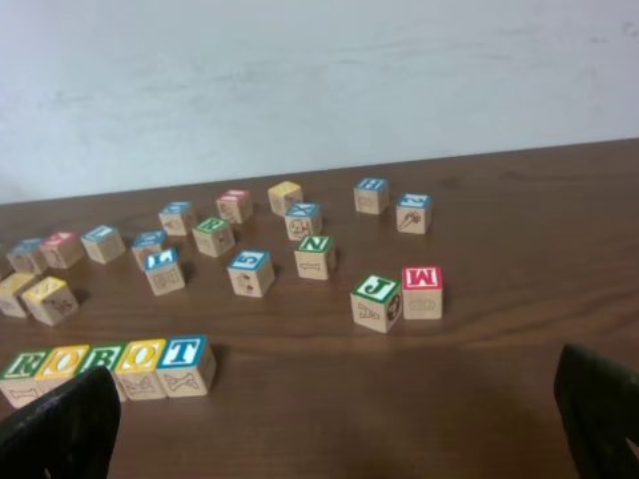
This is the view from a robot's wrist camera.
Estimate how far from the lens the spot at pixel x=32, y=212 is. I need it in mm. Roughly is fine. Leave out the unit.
644

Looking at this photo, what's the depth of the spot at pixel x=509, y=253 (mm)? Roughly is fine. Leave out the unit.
396

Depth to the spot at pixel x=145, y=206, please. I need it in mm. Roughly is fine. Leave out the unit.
599

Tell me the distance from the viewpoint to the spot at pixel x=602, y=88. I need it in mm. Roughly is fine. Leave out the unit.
536

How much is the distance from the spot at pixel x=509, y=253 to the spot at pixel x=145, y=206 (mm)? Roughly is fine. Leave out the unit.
466

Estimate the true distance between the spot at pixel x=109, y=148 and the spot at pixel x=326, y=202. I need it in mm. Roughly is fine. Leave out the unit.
340

